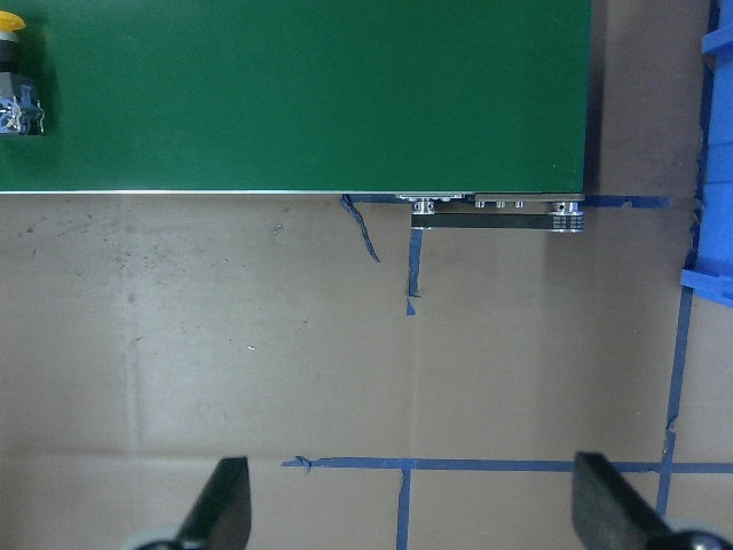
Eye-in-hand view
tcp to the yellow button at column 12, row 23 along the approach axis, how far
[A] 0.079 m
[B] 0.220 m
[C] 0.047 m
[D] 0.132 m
[B] 0.220 m
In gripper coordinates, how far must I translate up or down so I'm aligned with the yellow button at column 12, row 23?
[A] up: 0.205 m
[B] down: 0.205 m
[A] up: 0.205 m
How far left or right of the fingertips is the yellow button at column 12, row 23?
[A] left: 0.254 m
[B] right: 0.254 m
[A] left: 0.254 m
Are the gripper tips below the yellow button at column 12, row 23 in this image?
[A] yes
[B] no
[A] yes
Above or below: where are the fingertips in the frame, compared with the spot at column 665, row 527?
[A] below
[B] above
[B] above
